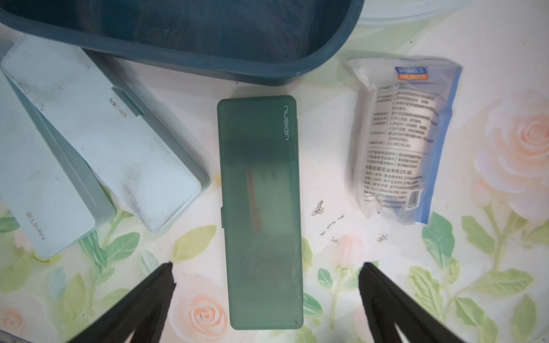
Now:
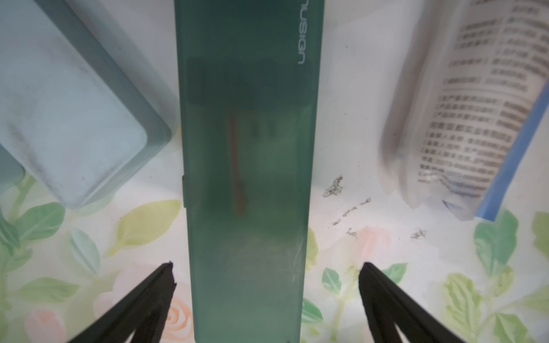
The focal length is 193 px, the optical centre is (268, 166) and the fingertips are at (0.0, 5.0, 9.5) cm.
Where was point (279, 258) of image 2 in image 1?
[284, 257]
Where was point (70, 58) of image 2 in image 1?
[161, 146]
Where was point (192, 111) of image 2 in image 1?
[226, 169]
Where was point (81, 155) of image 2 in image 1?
[162, 200]
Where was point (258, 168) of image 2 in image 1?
[267, 199]
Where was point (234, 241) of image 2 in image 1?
[254, 248]
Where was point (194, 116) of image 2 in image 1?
[228, 171]
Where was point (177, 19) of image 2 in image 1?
[218, 121]
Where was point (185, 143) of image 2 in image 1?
[222, 187]
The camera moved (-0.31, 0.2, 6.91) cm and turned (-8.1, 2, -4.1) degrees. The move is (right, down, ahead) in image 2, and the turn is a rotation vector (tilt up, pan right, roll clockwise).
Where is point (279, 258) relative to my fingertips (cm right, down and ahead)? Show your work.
Same point in image 1: (284, 257)
Lens distortion: small, but non-square pixels can throw off triangulation
Depth by eye: about 11.4 cm
Right of the camera: about 0.6 cm
Down from the camera: about 5.1 cm
From the fingertips = (right, down, depth) - fingertips = (0.6, 5.1, 11.4) - (0.0, 5.0, 9.5) = (0.6, 0.1, 1.9) cm
Between the fingers? no
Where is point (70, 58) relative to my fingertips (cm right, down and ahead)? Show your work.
Same point in image 1: (161, 146)
Lens distortion: small
With the camera's turn undone = (161, 146) rotated by (8.1, -2, 4.1) degrees = (152, 109)
Disparity in x = 152 - 70 = 82 px
Pixels from centre = 152 - 268 = -116 px
Depth = (focal length * move right - pixels from centre * move ahead) / disparity = (193 * (-0.31) - (-116) * 6.91) / 82 = (-59.83 - (-801.56)) / 82 = 741.73 / 82 = 9.0 cm
Right of the camera: about -9.2 cm
Down from the camera: about -4.7 cm
From the fingertips = (right, down, depth) - fingertips = (-9.2, -4.7, 9.0) - (0.0, 5.0, 9.5) = (-9.2, -9.7, -0.5) cm
Between the fingers? no
